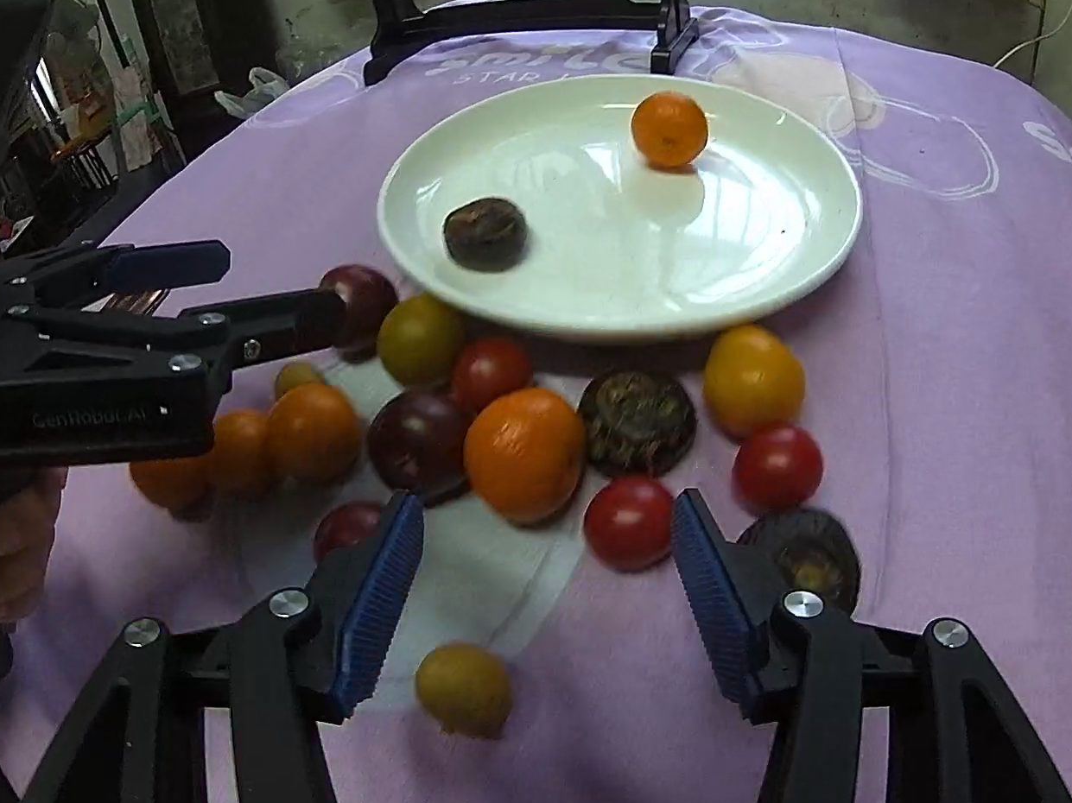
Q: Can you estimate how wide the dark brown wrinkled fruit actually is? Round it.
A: 0.04 metres.
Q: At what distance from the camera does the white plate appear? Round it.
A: 0.24 metres.
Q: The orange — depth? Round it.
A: 0.28 metres.
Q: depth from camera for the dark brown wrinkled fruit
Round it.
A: 0.24 metres.
